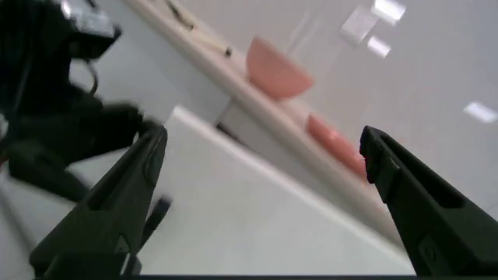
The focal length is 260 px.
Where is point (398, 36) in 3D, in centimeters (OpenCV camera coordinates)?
(49.1, -34.2, 81.9)

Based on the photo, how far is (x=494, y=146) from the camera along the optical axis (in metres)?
0.743

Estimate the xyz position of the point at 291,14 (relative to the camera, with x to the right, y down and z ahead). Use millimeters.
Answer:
(168, -473, 944)

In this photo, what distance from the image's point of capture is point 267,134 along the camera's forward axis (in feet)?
1.265

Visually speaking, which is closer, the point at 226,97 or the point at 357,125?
the point at 226,97

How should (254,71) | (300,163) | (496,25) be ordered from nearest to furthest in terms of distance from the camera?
(300,163)
(254,71)
(496,25)

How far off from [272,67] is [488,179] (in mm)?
780

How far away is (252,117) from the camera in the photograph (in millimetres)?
394

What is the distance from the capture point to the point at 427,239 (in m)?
0.076

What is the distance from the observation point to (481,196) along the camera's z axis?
762mm

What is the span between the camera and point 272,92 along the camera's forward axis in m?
0.477

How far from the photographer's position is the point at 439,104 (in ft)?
2.584

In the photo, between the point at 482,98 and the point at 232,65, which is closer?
the point at 232,65

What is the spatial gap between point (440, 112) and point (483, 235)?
2.989 feet

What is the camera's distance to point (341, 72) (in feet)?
2.920

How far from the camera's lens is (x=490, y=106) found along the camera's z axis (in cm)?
74.2

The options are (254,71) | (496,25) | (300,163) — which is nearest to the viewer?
(300,163)

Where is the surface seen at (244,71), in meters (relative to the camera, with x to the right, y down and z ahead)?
(-0.005, -0.131, 0.484)

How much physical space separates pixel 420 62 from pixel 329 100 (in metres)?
0.298

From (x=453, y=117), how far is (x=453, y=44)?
8.66 inches

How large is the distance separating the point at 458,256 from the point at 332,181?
0.292m

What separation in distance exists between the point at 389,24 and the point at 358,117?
1.037 feet

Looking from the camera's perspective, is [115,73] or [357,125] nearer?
[115,73]
